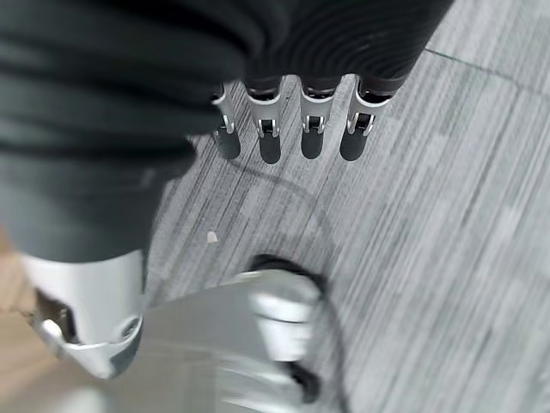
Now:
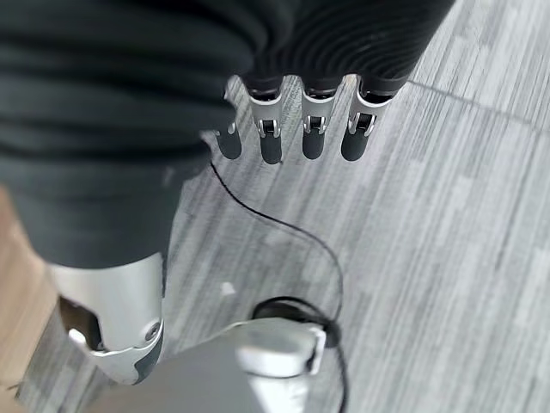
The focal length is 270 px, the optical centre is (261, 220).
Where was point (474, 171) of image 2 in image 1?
[450, 129]
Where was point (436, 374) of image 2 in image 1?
[395, 317]
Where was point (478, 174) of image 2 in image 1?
[453, 131]
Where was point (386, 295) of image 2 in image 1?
[354, 246]
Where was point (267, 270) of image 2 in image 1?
[248, 222]
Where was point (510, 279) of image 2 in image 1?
[475, 234]
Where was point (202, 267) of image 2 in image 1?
[189, 217]
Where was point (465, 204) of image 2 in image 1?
[438, 163]
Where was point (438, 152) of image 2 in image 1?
[417, 112]
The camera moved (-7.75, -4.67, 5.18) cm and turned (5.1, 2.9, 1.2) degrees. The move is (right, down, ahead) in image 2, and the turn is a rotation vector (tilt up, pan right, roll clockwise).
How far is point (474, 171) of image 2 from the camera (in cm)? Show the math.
Match in image 1: (450, 129)
Lens distortion: small
Without the rotation = (450, 129) rotated by (-5.1, -2.9, -1.2) degrees = (424, 154)
Parallax in x = 424 - 474 = -50 px
Pixels from centre = 424 - 261 = 163 px
Depth = (focal length · move right - pixels from centre · move ahead) / parallax = (270 · (-7.75) - 163 · 5.18) / (-50) = (-2092.5 - 844.34) / (-50) = -2936.84 / (-50) = 58.7 cm
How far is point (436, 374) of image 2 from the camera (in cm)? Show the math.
Match in image 1: (395, 317)
Lens distortion: small
Without the rotation = (395, 317) rotated by (-5.1, -2.9, -1.2) degrees = (385, 340)
Parallax in x = 385 - 436 = -51 px
Pixels from centre = 385 - 261 = 124 px
Depth = (focal length · move right - pixels from centre · move ahead) / parallax = (270 · (-7.75) - 124 · 5.18) / (-51) = (-2092.5 - 642.32) / (-51) = -2734.82 / (-51) = 53.6 cm
